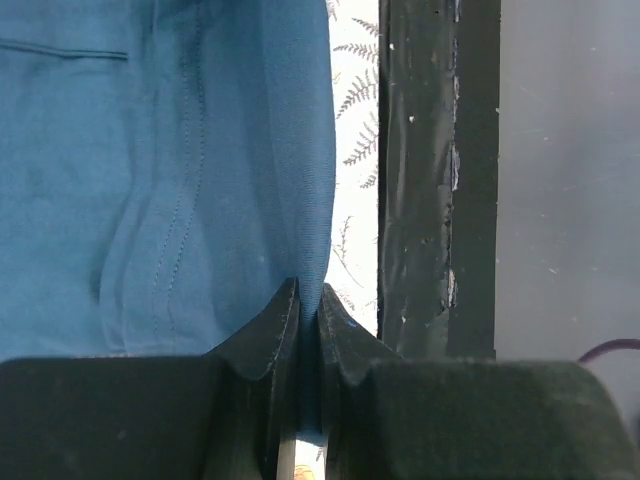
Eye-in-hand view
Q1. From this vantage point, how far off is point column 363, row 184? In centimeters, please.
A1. 26.1 cm.

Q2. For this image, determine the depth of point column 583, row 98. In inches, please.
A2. The camera is 16.0 in from point column 583, row 98.

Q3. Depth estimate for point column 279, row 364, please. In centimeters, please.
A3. 7.8 cm or so.

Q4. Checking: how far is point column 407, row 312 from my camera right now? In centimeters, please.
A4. Roughly 28.3 cm from the viewpoint.

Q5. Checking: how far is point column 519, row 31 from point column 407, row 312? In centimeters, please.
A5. 27.4 cm

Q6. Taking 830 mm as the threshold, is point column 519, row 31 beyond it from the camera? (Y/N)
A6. N

